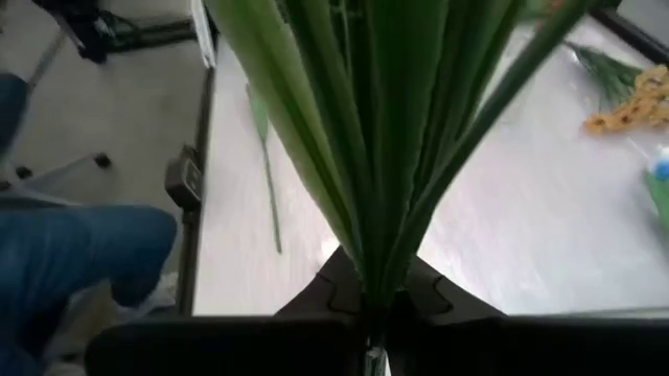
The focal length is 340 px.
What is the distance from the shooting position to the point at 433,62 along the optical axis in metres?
0.062

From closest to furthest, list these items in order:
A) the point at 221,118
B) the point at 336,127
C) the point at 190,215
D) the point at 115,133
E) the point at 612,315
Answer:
the point at 336,127
the point at 612,315
the point at 190,215
the point at 221,118
the point at 115,133

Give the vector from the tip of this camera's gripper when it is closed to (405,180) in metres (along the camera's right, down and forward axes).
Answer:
(0.004, -0.020, -0.039)

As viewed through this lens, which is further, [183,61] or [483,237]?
[183,61]

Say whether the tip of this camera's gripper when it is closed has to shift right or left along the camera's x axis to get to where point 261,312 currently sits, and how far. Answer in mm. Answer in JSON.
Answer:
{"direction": "left", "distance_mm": 87}

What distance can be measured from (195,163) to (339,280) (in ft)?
1.406

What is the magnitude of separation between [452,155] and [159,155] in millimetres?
1922

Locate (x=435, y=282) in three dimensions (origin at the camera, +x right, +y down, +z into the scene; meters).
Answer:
(0.020, 0.019, 0.069)

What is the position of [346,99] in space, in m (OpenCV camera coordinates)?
(0.002, -0.018, 0.066)

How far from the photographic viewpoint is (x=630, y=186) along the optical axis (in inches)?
15.60

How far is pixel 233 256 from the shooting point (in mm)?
384

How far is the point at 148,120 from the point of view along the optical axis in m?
1.917

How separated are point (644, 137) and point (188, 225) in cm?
60.2

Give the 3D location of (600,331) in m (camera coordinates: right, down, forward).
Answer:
(0.026, 0.014, 0.034)

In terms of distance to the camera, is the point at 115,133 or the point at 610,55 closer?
the point at 610,55

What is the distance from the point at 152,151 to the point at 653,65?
6.292 feet

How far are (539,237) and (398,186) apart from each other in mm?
365

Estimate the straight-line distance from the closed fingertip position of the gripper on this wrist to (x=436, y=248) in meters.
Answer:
0.281

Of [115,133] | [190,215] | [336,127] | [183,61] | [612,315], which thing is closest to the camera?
[336,127]

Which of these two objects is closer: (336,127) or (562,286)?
(336,127)

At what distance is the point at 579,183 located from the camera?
40.6cm

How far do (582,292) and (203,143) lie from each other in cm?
51.1

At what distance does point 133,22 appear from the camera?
0.724 metres

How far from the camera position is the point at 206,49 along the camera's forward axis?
2.104 ft

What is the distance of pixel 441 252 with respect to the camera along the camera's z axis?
36.5cm

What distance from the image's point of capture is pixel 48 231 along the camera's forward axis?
70.2 cm

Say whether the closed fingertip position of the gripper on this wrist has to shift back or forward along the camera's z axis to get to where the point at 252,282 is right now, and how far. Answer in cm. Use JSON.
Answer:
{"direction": "forward", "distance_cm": 25.2}
